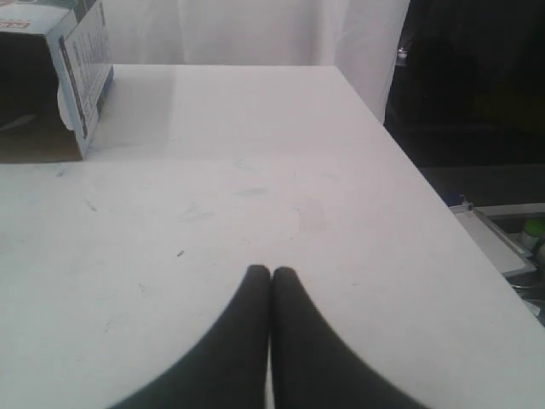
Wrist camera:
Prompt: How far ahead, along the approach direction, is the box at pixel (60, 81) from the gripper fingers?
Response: about 308mm

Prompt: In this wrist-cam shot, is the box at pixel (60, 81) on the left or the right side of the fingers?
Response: left

